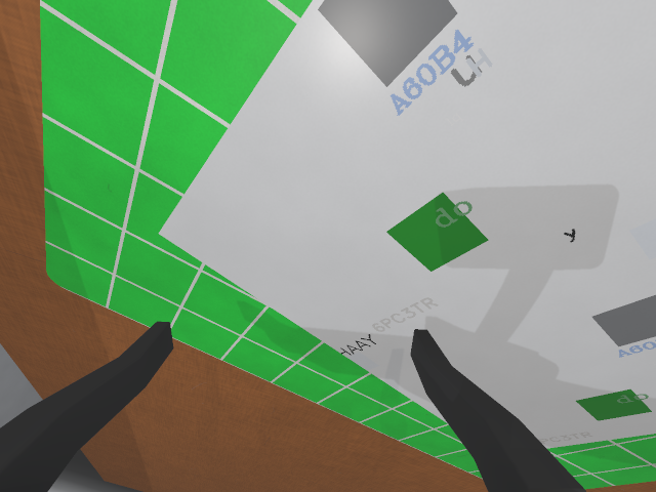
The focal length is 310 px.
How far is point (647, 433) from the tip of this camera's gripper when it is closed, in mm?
235

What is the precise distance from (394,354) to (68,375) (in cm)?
31.0

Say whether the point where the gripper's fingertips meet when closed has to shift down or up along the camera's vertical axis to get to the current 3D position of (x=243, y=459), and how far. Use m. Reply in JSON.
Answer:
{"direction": "down", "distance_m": 0.216}

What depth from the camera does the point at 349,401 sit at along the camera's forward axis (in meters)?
0.233

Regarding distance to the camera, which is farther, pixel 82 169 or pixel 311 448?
pixel 311 448

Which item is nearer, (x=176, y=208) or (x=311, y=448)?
(x=176, y=208)

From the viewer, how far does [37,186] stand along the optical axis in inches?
5.78

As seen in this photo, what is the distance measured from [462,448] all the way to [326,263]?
218 millimetres

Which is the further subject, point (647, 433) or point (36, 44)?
point (647, 433)

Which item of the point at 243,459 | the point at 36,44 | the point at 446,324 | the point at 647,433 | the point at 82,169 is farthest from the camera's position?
the point at 243,459

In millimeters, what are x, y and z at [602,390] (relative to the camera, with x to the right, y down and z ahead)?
(153, 81, 174)

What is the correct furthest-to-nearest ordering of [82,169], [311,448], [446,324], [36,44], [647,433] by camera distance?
[311,448]
[647,433]
[446,324]
[82,169]
[36,44]

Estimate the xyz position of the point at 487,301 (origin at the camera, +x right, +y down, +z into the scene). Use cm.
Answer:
(7.5, 2.6, 14.6)

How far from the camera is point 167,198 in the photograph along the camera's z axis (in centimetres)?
13.8

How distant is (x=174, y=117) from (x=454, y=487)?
0.400 m

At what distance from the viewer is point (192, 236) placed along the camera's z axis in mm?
151

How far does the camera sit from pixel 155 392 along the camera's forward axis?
0.934 feet

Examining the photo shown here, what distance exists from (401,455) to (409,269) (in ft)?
0.766

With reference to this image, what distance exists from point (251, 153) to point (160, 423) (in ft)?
1.164

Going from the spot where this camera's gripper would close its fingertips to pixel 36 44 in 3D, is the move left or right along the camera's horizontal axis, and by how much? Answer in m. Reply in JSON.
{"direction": "left", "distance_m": 0.084}

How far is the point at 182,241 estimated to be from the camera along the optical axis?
0.505 feet

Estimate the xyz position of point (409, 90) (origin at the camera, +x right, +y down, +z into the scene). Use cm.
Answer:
(2.5, -4.8, 9.6)

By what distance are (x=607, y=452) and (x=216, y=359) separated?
0.932ft

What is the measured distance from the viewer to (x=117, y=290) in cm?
19.1

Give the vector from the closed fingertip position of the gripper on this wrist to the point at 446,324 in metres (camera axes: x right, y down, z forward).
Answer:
(0.076, 0.000, 0.024)

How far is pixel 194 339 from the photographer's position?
21.3 cm

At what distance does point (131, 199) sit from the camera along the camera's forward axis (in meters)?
0.142
